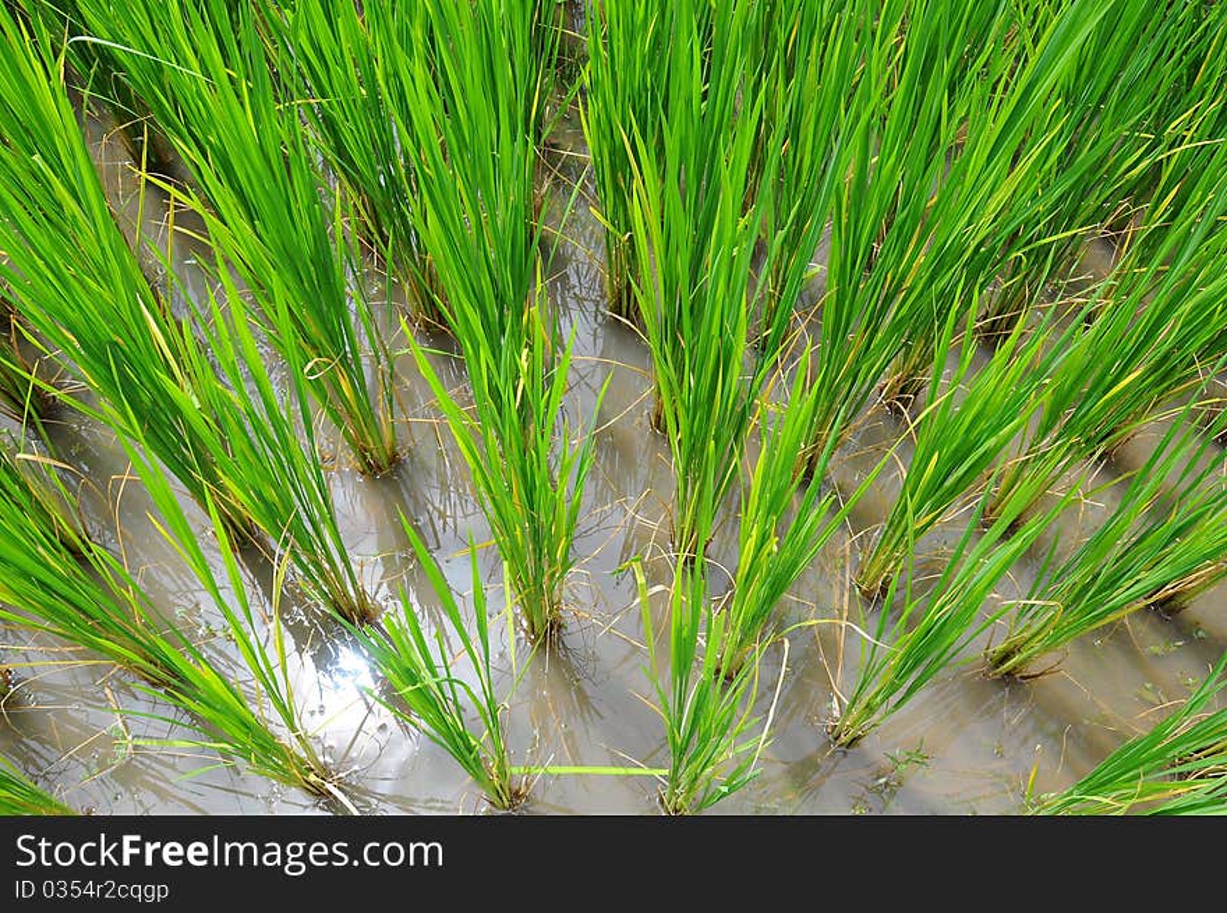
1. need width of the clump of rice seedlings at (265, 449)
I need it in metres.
0.135 m
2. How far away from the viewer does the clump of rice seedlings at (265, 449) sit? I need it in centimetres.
127.2 cm
